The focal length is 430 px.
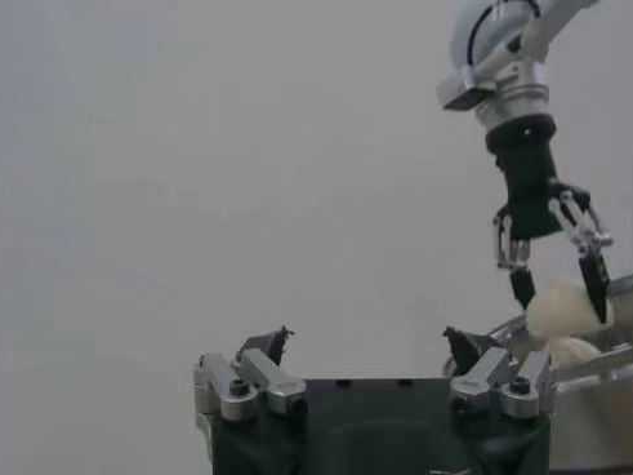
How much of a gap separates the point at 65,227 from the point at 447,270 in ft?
2.051

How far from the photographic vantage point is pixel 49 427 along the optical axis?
0.643 metres

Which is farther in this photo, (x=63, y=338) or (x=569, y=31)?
(x=569, y=31)

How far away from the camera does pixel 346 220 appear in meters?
0.725

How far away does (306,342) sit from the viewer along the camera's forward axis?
0.683 m

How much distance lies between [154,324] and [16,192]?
0.299 m

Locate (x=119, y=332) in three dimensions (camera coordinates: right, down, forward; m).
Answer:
(-0.303, 0.146, 0.670)

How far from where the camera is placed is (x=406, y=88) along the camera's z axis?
76.7cm

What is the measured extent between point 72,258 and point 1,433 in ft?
0.874

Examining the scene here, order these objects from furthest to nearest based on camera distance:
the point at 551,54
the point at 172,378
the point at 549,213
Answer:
the point at 551,54, the point at 172,378, the point at 549,213

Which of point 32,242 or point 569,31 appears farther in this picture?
point 569,31

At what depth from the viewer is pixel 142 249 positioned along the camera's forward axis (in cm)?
69.0

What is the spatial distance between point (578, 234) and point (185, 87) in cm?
64.0

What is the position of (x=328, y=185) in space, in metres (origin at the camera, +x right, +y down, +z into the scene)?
(0.021, -0.089, 0.731)

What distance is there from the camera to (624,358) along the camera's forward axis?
24.4 cm

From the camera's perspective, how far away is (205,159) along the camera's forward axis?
722 mm

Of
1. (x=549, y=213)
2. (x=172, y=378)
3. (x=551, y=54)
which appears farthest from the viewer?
(x=551, y=54)

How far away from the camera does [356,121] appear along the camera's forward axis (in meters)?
0.752

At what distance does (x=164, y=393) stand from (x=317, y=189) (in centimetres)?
40.2

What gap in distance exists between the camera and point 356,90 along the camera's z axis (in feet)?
2.493

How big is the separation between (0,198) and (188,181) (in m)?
0.284

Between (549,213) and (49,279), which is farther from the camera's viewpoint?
(49,279)

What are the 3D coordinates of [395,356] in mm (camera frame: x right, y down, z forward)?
(129, 195, 687)
